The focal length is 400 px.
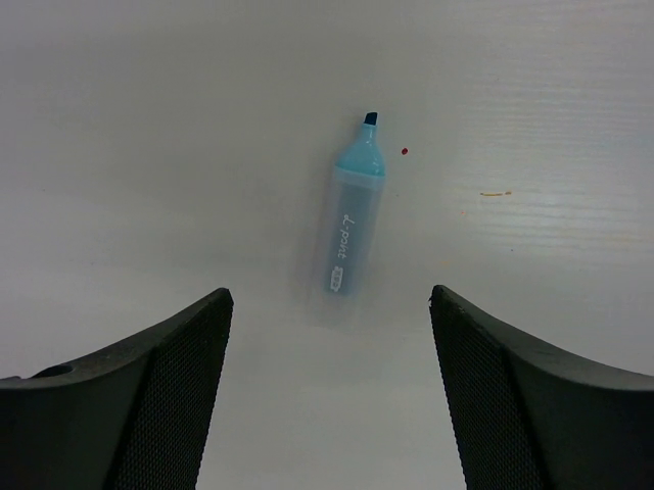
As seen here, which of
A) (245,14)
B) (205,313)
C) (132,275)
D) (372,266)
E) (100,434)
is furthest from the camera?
(132,275)

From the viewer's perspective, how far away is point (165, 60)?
0.18m

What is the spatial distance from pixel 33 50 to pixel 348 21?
0.487 ft

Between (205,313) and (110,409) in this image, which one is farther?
(205,313)

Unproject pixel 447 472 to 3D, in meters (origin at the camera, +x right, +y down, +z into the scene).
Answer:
(0.069, 0.136, 0.239)

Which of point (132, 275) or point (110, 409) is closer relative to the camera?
point (110, 409)

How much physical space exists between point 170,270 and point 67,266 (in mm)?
63

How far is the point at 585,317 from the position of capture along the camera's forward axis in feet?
0.64

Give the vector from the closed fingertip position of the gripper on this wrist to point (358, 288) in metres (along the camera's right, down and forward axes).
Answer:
(0.014, 0.003, 0.053)

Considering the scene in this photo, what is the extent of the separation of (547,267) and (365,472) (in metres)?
0.17

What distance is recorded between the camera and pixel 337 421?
23.6 centimetres

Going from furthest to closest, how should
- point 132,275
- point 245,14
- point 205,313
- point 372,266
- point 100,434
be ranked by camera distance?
point 132,275 > point 372,266 > point 245,14 > point 205,313 > point 100,434

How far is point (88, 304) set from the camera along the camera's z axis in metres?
0.23

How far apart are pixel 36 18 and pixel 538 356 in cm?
23.8

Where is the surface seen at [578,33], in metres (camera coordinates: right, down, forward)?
(0.095, -0.083, 0.153)

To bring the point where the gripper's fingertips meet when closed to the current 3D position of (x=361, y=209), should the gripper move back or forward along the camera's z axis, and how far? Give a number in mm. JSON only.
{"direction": "forward", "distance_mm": 28}

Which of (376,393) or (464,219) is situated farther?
(376,393)

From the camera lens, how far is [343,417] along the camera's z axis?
0.23 metres

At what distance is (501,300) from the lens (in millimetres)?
196

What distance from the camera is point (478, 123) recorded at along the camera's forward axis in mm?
169

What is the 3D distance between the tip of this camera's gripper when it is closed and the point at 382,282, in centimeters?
5.8

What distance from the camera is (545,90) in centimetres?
16.2

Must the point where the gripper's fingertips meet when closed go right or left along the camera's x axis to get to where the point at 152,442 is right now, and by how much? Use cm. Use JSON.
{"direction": "left", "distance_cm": 3.7}

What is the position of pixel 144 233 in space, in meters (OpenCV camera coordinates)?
(-0.099, -0.007, 0.211)

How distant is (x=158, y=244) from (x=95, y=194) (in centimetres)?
4.1

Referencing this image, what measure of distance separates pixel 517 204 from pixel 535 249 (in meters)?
0.02

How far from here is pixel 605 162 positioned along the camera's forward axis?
16.8 centimetres
